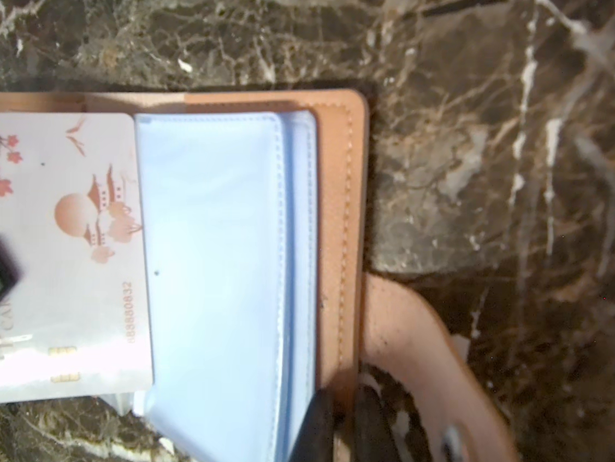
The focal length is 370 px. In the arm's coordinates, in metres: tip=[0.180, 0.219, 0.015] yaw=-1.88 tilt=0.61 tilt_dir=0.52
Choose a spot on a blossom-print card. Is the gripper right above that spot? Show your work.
Blossom-print card: pixel (36, 173)
Going straight down, the gripper lands at: (337, 408)
Gap right in the image ~ -0.088 m
Gap up in the image ~ 0.057 m
Image right, in the arm's axes = (cos(yaw), sin(yaw)) = (cos(-1.88), sin(-1.88)) = (-0.304, -0.953)
Image up, in the arm's axes = (-sin(yaw), cos(yaw)) = (0.953, -0.304)
Move = gap right * image right + gap up * image up = -0.088 * (-0.304, -0.953) + 0.057 * (0.953, -0.304) = (0.081, 0.067) m
Goal = tip + move = (0.180, 0.219) + (0.081, 0.067) = (0.261, 0.286) m
Length of the move = sqrt(0.081**2 + 0.067**2) = 0.105 m
Lined up (within 0.02 m)? 0.105 >= 0.02, so no
